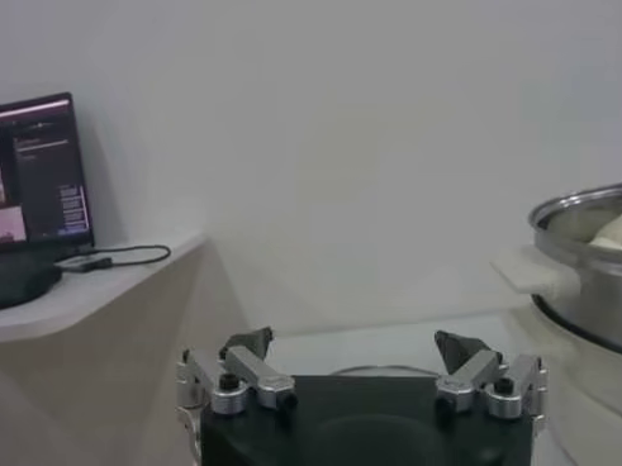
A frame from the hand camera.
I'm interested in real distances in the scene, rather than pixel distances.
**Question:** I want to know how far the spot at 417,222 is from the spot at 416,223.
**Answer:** 0.003 meters or so.

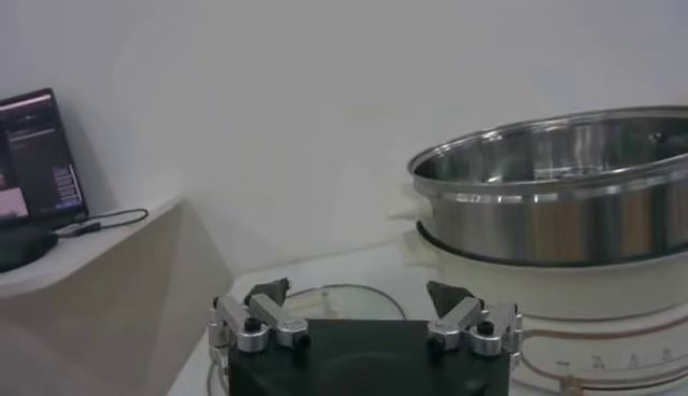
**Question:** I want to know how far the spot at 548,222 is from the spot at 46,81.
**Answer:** 0.907 meters or so.

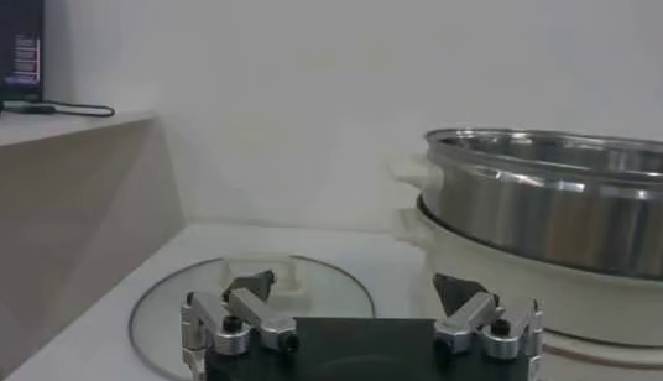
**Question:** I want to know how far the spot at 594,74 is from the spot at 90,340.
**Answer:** 0.822 meters or so.

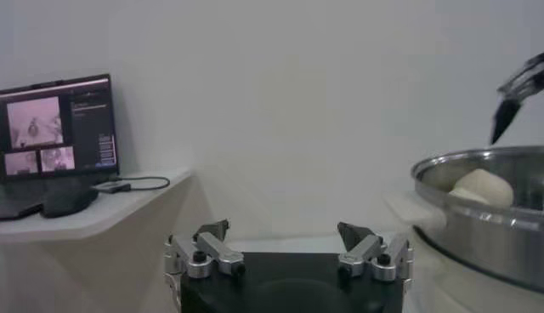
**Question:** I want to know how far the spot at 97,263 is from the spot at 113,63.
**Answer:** 0.577 meters or so.

